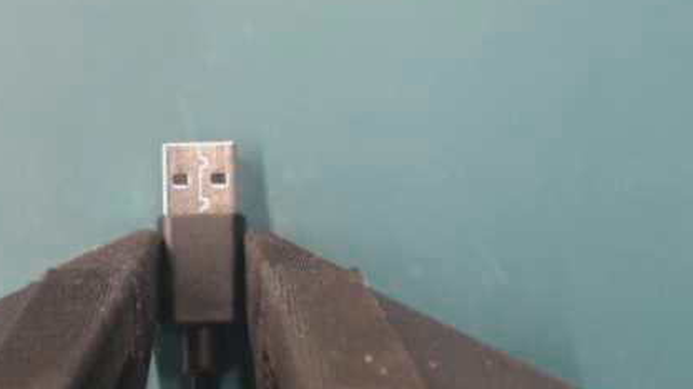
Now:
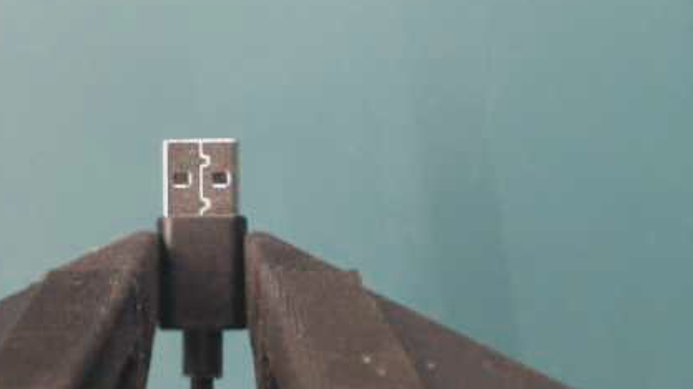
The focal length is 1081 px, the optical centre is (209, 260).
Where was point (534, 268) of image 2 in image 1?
out of view
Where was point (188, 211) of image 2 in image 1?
moved
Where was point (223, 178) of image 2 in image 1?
moved
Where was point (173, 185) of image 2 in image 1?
moved
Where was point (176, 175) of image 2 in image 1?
moved
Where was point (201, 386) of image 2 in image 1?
moved
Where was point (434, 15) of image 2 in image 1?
out of view
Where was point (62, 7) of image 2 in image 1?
out of view
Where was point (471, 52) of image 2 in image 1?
out of view
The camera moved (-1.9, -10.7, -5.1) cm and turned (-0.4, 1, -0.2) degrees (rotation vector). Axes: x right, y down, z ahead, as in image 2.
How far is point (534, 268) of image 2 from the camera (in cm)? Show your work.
In image 1: out of view, so can't triangulate
Estimated depth ~ 20.7 cm
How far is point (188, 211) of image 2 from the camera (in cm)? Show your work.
In image 1: it moved, so can't triangulate
Estimated depth ~ 15.9 cm
